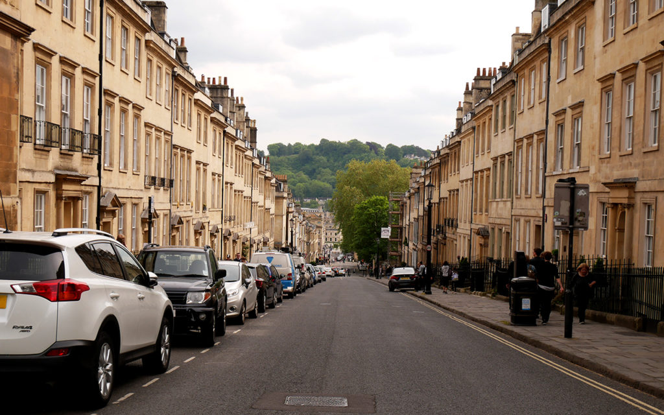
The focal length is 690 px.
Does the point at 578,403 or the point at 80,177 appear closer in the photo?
the point at 578,403

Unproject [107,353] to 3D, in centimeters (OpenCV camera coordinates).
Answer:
(-255, 165, 784)

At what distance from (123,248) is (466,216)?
137 feet

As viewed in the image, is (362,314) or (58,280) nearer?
(58,280)

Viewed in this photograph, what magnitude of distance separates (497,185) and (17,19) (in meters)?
28.3

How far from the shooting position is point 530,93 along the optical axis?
32500mm

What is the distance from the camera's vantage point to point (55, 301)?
274 inches

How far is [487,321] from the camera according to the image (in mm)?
19031

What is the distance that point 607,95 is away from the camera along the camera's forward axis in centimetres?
2261

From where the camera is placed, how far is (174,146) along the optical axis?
122 feet

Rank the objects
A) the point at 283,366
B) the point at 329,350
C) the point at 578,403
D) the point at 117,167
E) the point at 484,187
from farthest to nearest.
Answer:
1. the point at 484,187
2. the point at 117,167
3. the point at 329,350
4. the point at 283,366
5. the point at 578,403

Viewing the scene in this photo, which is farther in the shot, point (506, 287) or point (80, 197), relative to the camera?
point (506, 287)

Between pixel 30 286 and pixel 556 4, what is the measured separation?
29.0 m

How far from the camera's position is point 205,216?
4528cm

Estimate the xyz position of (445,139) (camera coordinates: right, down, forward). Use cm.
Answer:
(1058, -634, 6469)

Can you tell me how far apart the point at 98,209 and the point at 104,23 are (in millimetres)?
6687

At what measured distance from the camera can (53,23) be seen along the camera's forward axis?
20.0 meters

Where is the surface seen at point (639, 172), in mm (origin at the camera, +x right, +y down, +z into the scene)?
(8692, -1000, 19578)

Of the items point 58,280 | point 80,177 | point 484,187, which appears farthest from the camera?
point 484,187

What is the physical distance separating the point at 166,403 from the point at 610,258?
16995mm

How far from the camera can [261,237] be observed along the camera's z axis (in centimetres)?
7475

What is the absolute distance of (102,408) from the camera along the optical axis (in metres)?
7.73

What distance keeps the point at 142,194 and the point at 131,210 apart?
4.91ft
